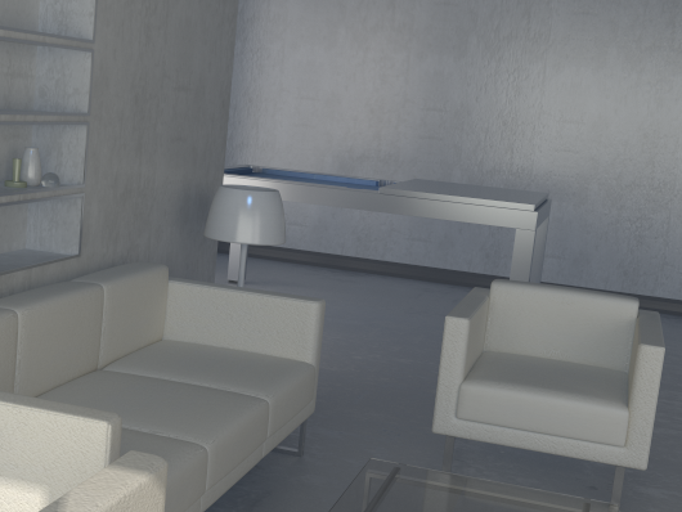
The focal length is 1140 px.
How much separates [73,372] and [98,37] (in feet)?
3.96

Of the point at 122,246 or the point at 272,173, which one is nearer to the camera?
the point at 122,246

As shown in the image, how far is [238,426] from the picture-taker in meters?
3.33

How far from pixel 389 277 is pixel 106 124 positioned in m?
5.02

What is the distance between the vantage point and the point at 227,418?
332 cm

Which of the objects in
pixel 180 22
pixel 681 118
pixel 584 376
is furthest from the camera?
pixel 681 118

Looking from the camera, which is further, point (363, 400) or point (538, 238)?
point (538, 238)

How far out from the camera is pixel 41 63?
3.99 metres

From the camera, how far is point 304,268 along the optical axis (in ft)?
29.4

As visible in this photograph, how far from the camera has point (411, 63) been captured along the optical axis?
28.8 feet

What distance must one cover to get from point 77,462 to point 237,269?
545cm

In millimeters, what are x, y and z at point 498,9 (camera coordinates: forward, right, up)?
(8595, 1150, 1813)

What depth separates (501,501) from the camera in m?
3.44

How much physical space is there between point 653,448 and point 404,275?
13.7 feet

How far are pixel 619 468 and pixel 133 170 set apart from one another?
2.10 metres

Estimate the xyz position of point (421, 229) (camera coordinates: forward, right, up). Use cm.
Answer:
(890, 61, 20)

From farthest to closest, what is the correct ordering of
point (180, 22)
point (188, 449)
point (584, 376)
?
1. point (180, 22)
2. point (584, 376)
3. point (188, 449)

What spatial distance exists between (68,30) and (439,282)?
5.34m

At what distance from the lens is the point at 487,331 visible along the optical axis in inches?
186

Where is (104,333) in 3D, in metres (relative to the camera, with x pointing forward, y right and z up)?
(3.78, -0.79, -0.26)

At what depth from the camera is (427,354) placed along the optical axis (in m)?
6.28

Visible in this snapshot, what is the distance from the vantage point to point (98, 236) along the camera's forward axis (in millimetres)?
4174

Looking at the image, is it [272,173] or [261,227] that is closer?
[261,227]
